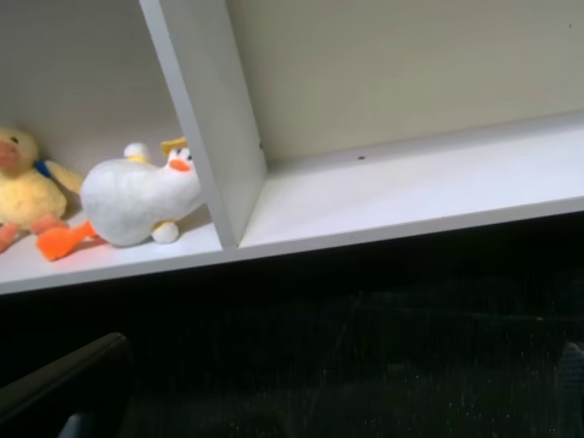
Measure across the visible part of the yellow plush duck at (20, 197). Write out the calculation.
True span ≈ 11.6 cm
Endpoints: (9, 246), (34, 140)
Span in pixels = √((34 - 9)² + (246 - 140)²) = 109 px
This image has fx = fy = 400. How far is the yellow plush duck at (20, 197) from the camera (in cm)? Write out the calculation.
Distance from the camera = focal length · true span / span in pixels = 400 · 11.6 / 109 = 42.6 cm
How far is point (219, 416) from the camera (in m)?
0.29
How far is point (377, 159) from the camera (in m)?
0.44
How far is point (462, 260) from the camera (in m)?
0.39
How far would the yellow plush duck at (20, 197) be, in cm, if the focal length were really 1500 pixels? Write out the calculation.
Distance from the camera = focal length · true span / span in pixels = 1500 · 11.6 / 109 = 159.6 cm
